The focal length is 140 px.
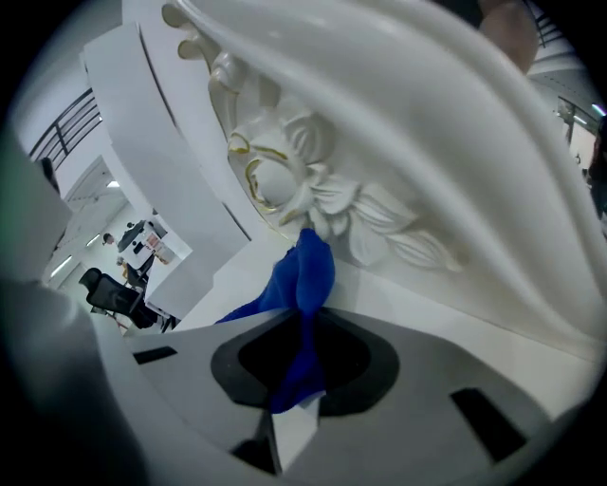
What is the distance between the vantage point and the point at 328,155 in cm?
7.0

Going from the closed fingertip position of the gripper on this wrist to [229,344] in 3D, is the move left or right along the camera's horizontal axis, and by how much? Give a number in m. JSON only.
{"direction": "left", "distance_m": 0.030}

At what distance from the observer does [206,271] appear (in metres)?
0.628

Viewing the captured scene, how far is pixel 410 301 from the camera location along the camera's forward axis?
102 millimetres

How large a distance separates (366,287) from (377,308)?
2.2 cm

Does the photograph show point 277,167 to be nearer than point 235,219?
Yes

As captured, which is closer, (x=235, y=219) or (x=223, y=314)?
(x=223, y=314)

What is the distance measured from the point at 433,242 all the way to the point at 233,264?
0.808ft

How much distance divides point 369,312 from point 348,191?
102 millimetres

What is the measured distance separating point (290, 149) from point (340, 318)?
10.8 centimetres

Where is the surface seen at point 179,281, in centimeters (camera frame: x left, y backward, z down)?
(60.5, -54.0, 19.8)

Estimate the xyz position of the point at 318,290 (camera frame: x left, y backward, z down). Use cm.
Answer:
(-0.9, -10.5, 3.8)

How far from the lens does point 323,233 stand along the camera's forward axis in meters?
0.124

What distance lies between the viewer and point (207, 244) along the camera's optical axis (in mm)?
602

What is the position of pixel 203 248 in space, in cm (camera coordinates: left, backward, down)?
(48.7, -59.3, 3.9)

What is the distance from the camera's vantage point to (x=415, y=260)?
0.079 metres

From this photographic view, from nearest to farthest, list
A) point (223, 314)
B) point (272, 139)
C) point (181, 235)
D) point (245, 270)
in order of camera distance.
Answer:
1. point (272, 139)
2. point (245, 270)
3. point (223, 314)
4. point (181, 235)

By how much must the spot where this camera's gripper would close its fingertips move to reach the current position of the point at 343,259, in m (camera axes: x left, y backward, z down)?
(-0.045, -0.036, -0.033)

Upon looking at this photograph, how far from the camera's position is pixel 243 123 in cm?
9.8

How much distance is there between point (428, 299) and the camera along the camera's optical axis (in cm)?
9.3

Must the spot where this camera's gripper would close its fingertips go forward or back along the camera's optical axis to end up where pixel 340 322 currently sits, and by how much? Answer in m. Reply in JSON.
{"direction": "back", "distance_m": 0.029}

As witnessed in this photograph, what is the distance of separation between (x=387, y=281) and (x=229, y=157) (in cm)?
20.6

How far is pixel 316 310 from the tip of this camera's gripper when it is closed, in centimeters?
1.7

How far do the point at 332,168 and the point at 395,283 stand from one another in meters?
0.106

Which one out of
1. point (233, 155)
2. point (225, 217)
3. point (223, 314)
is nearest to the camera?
point (233, 155)

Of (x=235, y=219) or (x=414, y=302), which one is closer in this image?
(x=414, y=302)

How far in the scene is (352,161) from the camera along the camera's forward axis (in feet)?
0.208
